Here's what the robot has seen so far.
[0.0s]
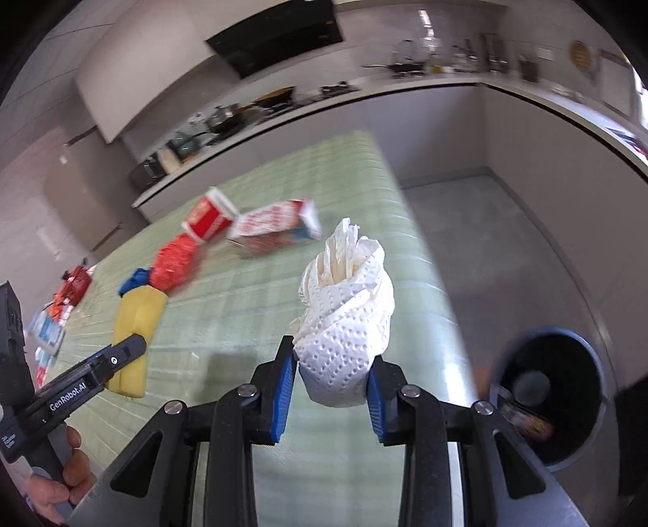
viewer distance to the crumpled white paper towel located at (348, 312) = 0.11m
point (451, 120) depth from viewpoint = 1.27m
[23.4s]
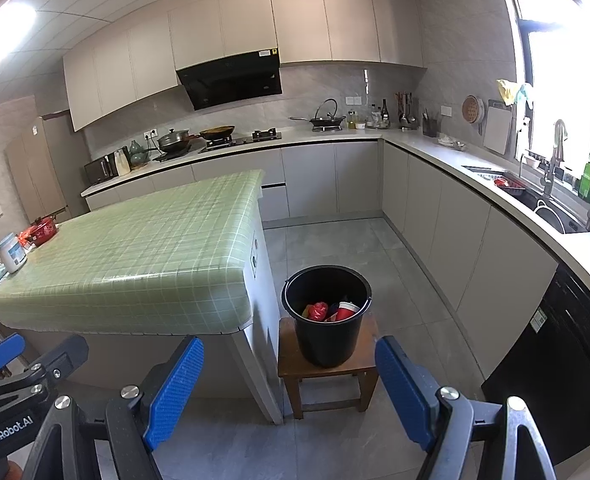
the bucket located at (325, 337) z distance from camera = 0.65m
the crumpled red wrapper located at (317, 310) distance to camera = 0.75m
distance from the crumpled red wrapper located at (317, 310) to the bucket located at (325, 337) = 0.11m
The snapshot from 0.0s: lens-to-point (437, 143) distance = 1.42m
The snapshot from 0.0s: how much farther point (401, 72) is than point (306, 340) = 1.16m
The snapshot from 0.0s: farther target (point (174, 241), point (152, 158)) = point (152, 158)
